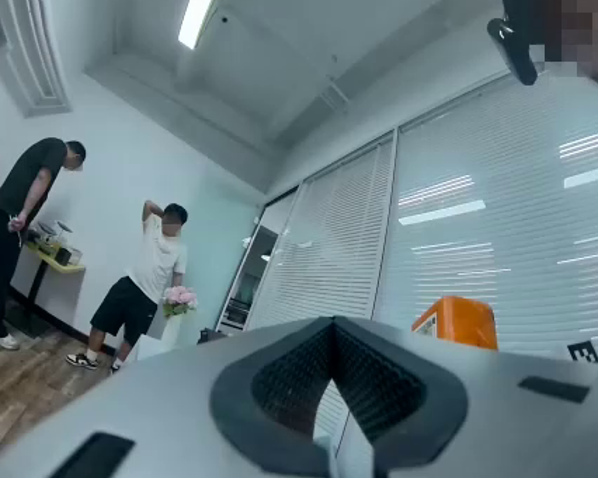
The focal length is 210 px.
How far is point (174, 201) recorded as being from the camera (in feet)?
7.593

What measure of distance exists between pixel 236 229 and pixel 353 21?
2615mm

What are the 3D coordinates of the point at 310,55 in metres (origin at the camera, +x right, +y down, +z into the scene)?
(0.066, -1.985, 1.812)

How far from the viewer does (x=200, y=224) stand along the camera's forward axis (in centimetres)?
242.8

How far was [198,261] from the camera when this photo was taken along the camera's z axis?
7.752 ft

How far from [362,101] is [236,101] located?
191.4 centimetres

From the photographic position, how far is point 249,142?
297.3 cm

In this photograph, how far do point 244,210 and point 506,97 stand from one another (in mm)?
2759

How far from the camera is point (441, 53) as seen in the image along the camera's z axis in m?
1.126

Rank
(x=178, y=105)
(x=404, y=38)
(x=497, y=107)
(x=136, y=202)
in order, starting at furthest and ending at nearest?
(x=178, y=105) → (x=136, y=202) → (x=404, y=38) → (x=497, y=107)

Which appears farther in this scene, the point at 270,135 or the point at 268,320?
the point at 270,135

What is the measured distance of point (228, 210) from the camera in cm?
262.2

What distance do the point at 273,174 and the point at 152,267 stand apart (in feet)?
6.971

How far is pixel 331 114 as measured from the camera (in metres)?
2.508

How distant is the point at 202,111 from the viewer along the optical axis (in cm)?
264.4

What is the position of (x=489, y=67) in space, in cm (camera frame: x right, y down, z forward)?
(108.9, -100.1, 69.9)

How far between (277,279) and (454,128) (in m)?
1.536

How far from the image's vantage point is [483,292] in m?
0.497

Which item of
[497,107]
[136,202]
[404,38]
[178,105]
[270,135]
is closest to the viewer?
[497,107]

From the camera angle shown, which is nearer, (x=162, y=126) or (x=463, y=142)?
(x=463, y=142)

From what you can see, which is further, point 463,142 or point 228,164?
point 228,164

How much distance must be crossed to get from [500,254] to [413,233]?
1.178 feet

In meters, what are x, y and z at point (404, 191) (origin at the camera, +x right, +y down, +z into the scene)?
(0.525, -0.235, 0.950)
